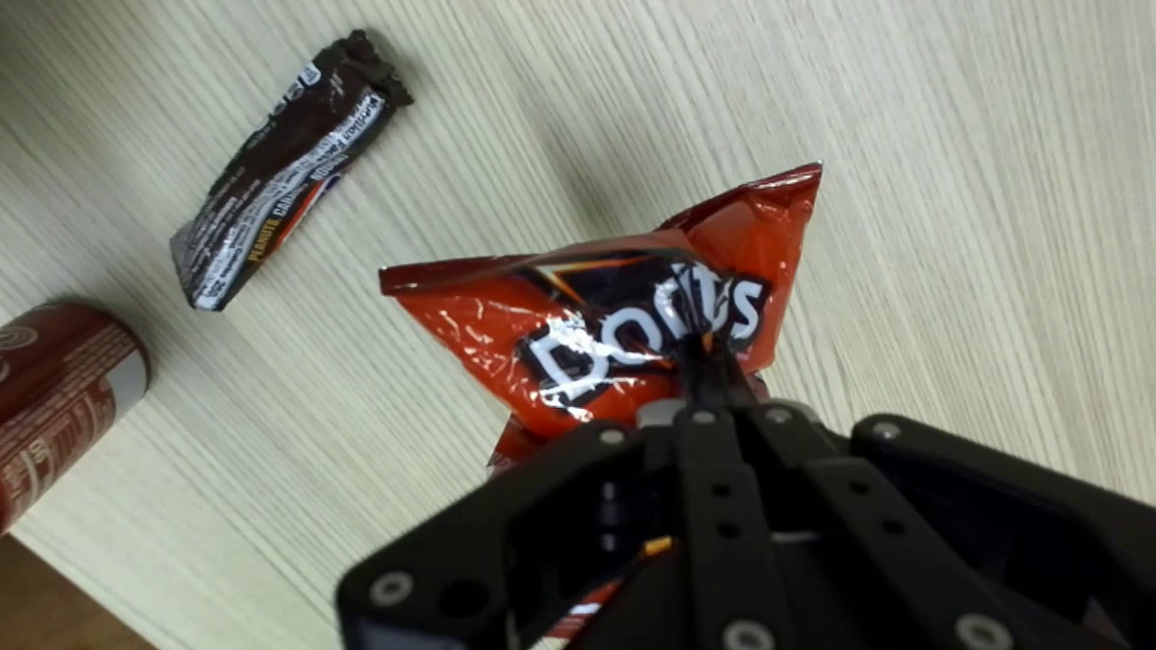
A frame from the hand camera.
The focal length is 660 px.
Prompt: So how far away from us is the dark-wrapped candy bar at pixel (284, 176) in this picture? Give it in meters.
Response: Its depth is about 0.246 m.

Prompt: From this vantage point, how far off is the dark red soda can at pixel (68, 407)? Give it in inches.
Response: 9.6 in or so.

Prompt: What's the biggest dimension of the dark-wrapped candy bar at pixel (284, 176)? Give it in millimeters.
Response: Around 118 mm, longest side.

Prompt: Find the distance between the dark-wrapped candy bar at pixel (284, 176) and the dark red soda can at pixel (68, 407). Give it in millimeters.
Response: Around 117 mm.

